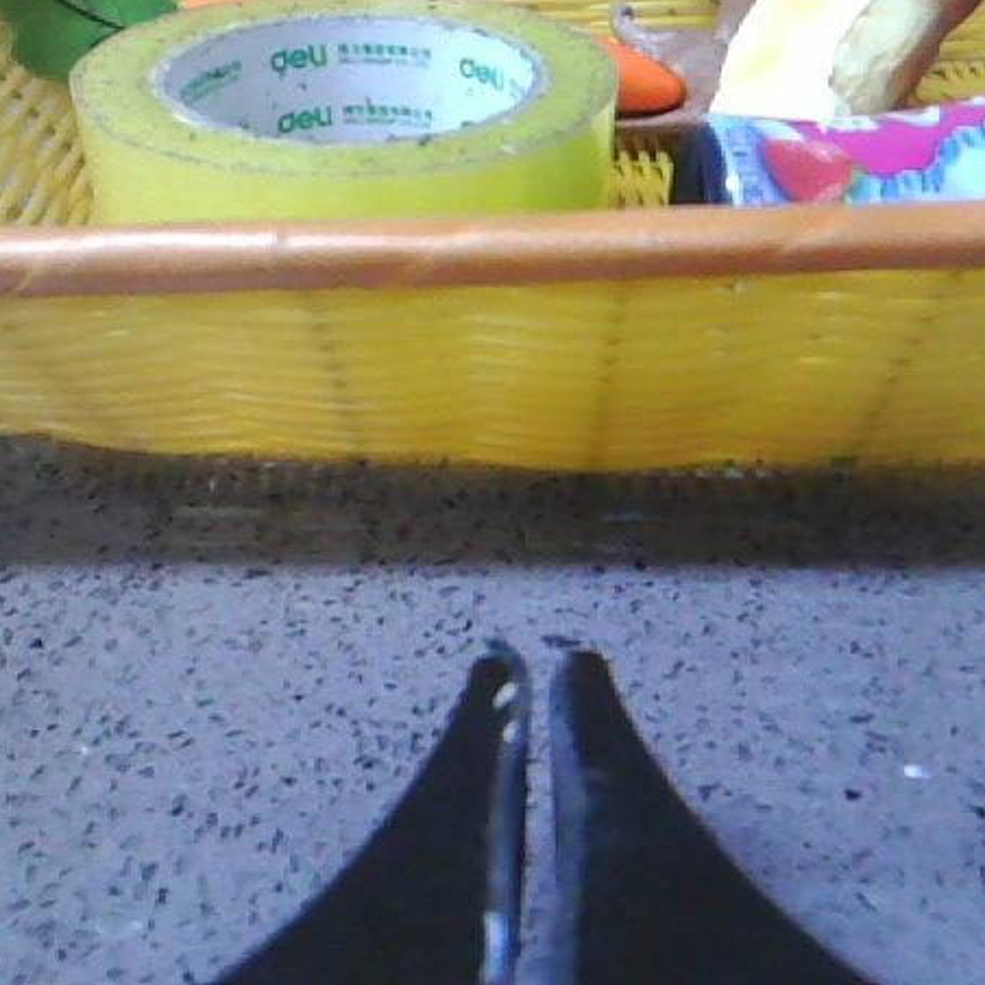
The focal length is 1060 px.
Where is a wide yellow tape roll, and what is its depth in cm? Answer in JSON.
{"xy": [295, 103], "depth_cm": 26.4}
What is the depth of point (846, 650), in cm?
17.4
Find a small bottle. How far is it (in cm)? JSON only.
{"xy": [983, 147], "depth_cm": 20.4}
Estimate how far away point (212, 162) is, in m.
0.187
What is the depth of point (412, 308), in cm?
14.7
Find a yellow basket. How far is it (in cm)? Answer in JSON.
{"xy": [635, 336], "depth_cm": 15.4}
